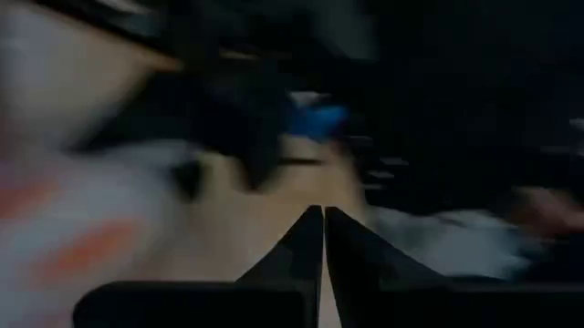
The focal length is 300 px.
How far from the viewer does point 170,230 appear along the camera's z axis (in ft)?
0.888

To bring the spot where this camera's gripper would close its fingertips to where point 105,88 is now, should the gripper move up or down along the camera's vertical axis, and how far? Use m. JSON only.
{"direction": "up", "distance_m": 0.119}

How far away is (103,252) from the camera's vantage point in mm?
228

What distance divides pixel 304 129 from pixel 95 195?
35.0cm

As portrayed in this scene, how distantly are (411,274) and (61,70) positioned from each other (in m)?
0.452

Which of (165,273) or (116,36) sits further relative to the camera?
(116,36)

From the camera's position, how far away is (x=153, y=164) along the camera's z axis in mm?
317

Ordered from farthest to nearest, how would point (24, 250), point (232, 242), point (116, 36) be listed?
point (116, 36) > point (232, 242) > point (24, 250)

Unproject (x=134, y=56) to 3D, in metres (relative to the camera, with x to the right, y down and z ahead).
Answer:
(-0.255, -0.176, 0.467)

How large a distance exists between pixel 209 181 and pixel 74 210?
0.131m

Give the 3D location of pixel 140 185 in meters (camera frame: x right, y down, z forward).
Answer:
(-0.153, 0.019, 0.291)

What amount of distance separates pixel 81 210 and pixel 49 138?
94mm

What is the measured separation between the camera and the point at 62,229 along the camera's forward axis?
8.90 inches

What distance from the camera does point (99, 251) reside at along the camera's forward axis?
227mm

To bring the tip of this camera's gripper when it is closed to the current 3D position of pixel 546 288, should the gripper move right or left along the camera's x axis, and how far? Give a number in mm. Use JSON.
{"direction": "right", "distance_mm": 19}

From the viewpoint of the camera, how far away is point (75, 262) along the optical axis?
0.213m

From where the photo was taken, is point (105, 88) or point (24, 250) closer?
point (24, 250)

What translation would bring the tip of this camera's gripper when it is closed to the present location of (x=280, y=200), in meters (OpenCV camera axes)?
(-0.028, 0.025, 0.267)

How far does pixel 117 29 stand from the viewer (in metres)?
0.478

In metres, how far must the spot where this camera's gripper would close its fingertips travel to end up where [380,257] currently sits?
0.044

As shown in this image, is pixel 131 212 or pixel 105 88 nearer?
pixel 131 212

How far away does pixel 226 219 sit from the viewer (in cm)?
31.3

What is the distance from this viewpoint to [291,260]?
0.065 metres

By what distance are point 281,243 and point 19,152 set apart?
29.9 cm

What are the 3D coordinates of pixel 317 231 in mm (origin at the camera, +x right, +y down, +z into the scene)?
(6, 18, 81)

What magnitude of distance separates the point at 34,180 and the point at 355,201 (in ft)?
1.255

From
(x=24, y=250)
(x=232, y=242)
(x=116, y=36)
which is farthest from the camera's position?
(x=116, y=36)
